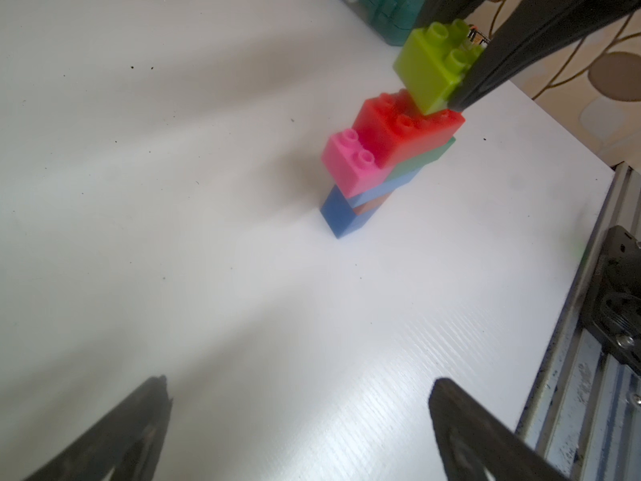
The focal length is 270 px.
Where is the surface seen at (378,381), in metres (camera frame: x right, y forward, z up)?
(0.041, 0.199, -0.095)

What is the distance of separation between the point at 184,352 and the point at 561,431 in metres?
0.30

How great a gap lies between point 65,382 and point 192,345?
0.218 feet

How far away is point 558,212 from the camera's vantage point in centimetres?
37.0

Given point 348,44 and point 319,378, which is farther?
point 348,44

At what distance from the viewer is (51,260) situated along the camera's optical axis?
0.16 metres

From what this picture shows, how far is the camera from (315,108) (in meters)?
0.30

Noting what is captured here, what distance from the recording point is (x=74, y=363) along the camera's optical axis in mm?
142

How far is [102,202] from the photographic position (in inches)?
7.19

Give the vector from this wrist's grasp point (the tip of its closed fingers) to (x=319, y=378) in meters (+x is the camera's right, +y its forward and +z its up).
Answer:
(0.006, 0.090, -0.039)

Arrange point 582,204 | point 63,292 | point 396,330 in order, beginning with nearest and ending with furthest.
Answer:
point 63,292, point 396,330, point 582,204

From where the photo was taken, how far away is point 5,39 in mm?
211

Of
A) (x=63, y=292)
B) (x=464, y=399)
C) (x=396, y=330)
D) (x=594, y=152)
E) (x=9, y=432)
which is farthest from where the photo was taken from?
(x=594, y=152)

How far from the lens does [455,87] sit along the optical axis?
0.14 metres

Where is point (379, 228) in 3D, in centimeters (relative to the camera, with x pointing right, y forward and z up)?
(5.4, 25.8, 1.1)

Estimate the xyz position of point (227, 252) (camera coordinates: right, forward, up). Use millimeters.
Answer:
(-71, 199, -8)

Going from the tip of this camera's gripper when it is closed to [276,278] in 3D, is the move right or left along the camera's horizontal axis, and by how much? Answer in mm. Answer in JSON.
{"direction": "left", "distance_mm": 27}

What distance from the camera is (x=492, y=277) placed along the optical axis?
11.03 inches

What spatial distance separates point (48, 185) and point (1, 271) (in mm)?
61

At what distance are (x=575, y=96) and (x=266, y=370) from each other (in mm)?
669

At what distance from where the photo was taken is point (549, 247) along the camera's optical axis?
0.33 m

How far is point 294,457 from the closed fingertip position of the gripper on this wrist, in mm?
99

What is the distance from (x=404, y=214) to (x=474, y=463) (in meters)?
0.22

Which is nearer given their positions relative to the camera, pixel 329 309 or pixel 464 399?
pixel 464 399

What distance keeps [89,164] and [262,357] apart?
187mm

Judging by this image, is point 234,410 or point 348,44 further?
point 348,44

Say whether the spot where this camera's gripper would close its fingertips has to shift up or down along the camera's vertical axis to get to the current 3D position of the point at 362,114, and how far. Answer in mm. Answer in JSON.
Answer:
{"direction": "up", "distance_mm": 121}
